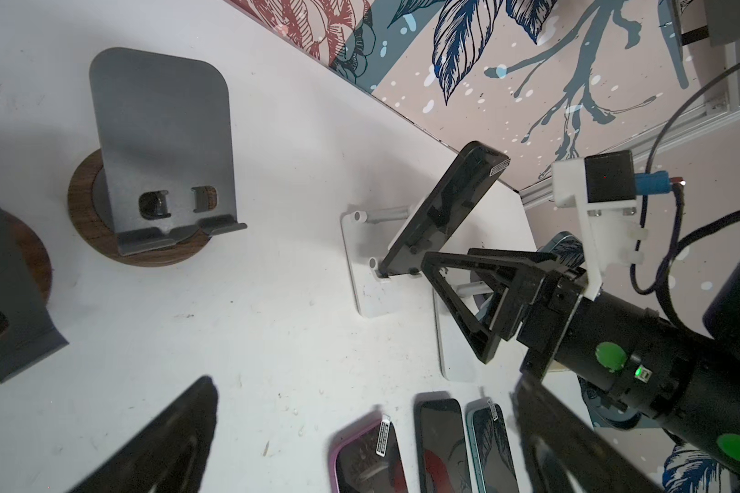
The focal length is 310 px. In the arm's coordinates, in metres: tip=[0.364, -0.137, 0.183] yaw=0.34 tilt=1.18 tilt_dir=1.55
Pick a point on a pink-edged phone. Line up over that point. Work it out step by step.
Pink-edged phone: pixel (363, 459)
Going straight down, the gripper lands at: (194, 407)
Error right in the image: about 0.139 m
Error up in the image: about -0.032 m
Image right, in the arm's axes = (cos(yaw), sin(yaw)) = (cos(0.34), sin(0.34)) = (0.943, 0.333)
Image up, in the arm's axes = (-sin(yaw), cos(yaw)) = (-0.333, 0.943)
Move = error right * image right + error up * image up = 0.139 * (0.943, 0.333) + (-0.032) * (-0.333, 0.943) = (0.142, 0.016) m
Target = tip + move = (0.364, -0.137) + (0.142, 0.016) = (0.506, -0.121) m
Length of the move = sqrt(0.142^2 + 0.016^2) = 0.143 m
Already lined up (within 0.02 m)? 0.143 >= 0.02, so no
